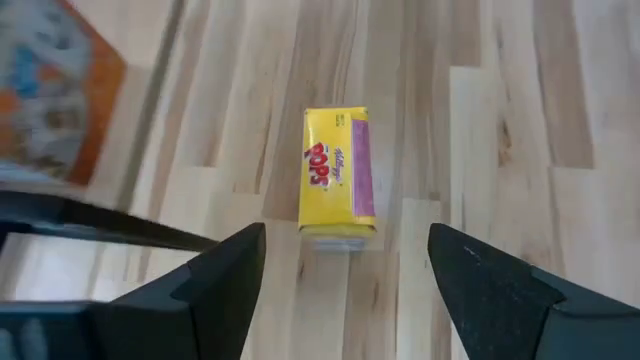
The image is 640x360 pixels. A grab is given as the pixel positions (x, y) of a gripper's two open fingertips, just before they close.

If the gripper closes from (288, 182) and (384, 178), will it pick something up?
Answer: Yes

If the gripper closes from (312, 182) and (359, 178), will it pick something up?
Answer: No

